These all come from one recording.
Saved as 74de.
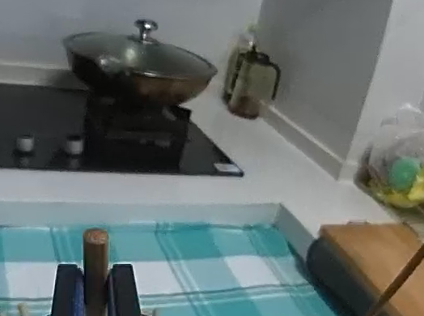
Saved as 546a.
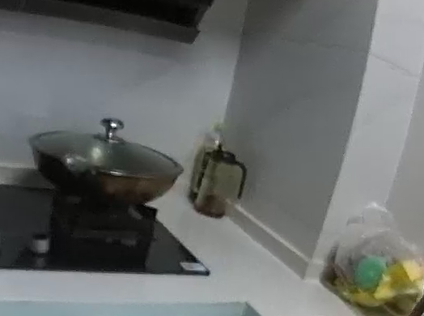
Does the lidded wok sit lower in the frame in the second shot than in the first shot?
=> Yes
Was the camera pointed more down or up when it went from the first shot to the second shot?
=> Up
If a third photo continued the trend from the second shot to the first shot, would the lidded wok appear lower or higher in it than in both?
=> Higher
